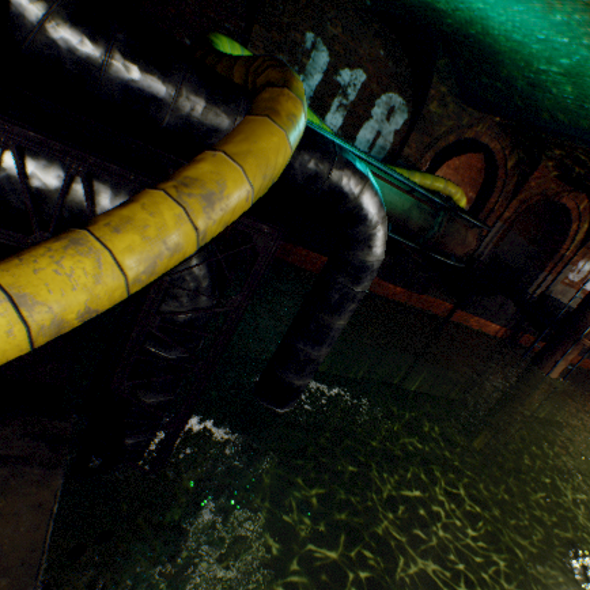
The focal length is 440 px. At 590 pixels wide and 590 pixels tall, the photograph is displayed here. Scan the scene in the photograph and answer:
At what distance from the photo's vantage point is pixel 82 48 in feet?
10.8

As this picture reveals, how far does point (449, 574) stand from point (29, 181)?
1199 centimetres

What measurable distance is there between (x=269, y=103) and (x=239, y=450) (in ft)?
15.4

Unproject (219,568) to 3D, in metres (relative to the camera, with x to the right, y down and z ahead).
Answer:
(-1.35, 5.05, 8.04)

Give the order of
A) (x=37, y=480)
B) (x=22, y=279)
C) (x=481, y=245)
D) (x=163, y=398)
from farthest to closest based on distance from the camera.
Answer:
(x=481, y=245) > (x=163, y=398) > (x=37, y=480) > (x=22, y=279)

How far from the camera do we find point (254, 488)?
9941 mm

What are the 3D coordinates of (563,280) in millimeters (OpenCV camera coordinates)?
(11922, -632, 18106)

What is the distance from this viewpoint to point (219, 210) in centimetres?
263

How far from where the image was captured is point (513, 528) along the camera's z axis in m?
13.0

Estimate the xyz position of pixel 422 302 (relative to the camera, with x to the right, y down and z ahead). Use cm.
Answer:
(409, 25, 1349)

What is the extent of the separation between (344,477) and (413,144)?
9.56 m

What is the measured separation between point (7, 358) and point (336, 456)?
1105 cm

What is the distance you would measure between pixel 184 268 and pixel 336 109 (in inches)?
387

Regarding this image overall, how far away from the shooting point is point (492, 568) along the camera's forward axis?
36.2 ft

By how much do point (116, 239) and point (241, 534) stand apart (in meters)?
8.34

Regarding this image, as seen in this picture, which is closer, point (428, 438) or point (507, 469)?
point (428, 438)

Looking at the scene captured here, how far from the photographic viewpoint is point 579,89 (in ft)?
22.3

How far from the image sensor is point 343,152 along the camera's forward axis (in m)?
4.41

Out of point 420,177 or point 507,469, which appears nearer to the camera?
point 420,177

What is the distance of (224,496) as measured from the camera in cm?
651

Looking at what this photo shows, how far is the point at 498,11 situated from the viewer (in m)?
6.17

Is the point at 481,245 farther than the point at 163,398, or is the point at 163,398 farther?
the point at 481,245

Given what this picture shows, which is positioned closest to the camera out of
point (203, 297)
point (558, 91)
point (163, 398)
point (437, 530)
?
point (203, 297)
